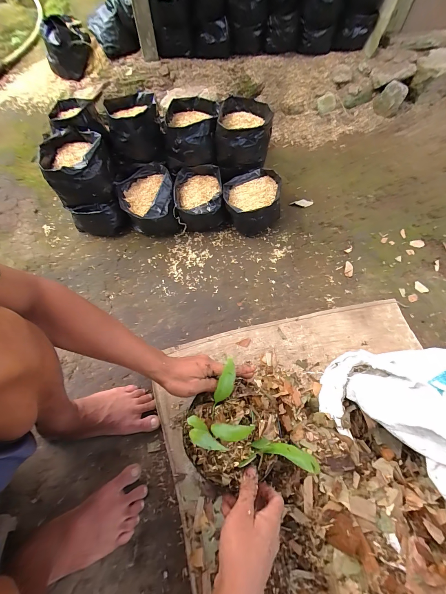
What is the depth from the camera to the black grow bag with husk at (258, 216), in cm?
77.7
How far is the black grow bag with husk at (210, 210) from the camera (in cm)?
77.7
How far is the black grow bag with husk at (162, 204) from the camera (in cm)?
76.3
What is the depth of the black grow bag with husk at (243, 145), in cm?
76.5
